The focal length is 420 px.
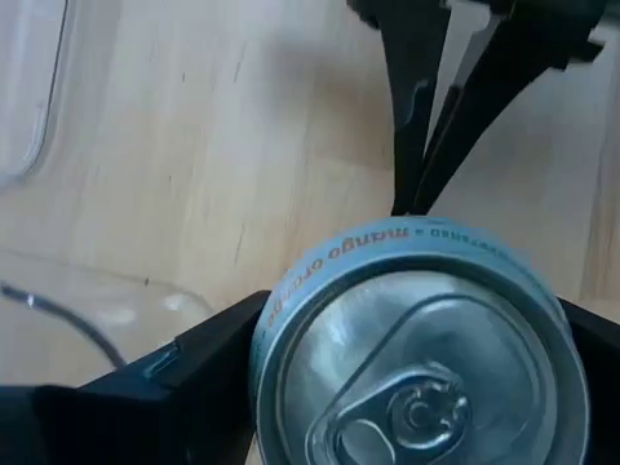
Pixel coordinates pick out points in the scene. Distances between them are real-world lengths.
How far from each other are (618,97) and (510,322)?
0.192m

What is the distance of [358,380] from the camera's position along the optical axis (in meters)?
0.076

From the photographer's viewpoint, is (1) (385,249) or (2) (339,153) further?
(2) (339,153)

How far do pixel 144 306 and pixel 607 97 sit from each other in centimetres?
24.9

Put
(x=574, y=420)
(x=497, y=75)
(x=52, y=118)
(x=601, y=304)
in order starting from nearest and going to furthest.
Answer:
(x=574, y=420)
(x=497, y=75)
(x=601, y=304)
(x=52, y=118)

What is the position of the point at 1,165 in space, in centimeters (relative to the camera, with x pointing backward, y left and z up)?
(-20.8, 14.3, 3.1)

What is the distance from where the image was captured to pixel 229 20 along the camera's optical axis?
0.694 feet

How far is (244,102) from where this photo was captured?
207mm

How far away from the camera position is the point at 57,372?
19.9 centimetres

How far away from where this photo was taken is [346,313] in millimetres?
78

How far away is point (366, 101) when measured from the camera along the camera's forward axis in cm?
20.5

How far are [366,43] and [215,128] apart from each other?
0.086 m

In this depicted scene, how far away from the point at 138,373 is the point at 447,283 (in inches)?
2.13

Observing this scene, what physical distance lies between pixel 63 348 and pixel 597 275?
0.254 m

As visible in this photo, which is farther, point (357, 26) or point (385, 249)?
point (357, 26)

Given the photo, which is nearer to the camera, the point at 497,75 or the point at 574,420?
the point at 574,420

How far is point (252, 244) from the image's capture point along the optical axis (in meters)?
0.200

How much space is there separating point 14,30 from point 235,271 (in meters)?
0.159

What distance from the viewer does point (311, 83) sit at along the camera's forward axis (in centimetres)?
20.7

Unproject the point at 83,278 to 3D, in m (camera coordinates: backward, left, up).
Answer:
(-0.202, 0.104, -0.021)

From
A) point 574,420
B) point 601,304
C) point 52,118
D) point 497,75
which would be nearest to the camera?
point 574,420

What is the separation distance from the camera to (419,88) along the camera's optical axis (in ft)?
0.410

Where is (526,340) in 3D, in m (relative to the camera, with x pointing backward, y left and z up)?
(-0.075, -0.041, -0.020)
